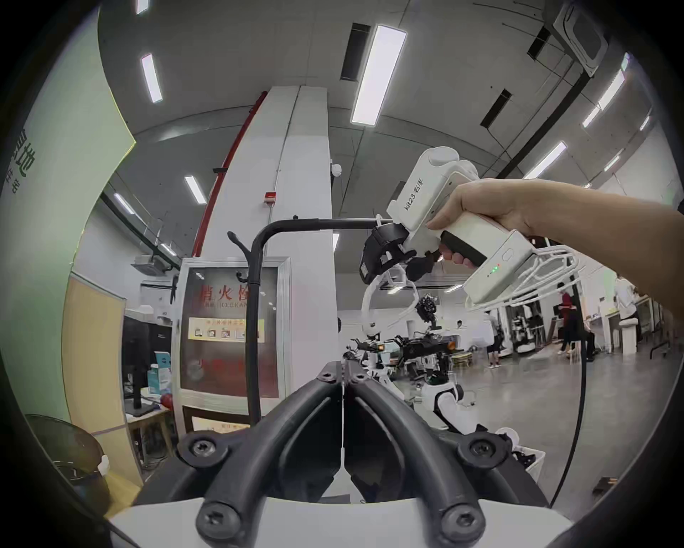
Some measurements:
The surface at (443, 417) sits 3.6 feet from the camera.
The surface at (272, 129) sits 6.2 feet from the camera.
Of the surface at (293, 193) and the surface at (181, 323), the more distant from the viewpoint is the surface at (293, 193).
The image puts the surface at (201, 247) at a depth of 4.5 feet.
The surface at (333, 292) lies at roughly 4.3 feet from the camera.
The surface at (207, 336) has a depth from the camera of 2.9 feet.
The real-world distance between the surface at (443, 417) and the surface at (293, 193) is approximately 6.8 feet.
